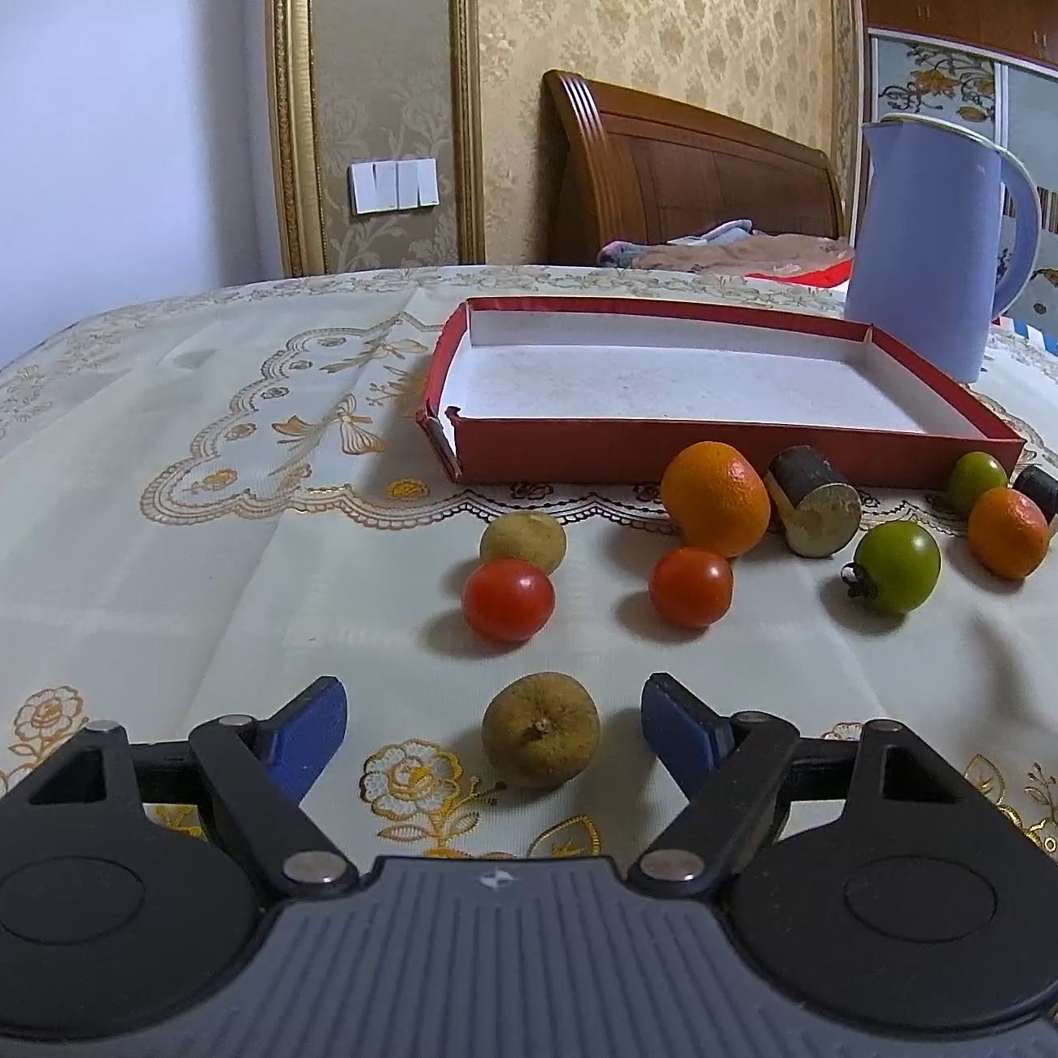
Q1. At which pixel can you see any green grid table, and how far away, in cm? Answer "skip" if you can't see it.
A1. skip

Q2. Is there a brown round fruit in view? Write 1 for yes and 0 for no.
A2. 1

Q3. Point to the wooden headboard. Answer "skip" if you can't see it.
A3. (688, 180)

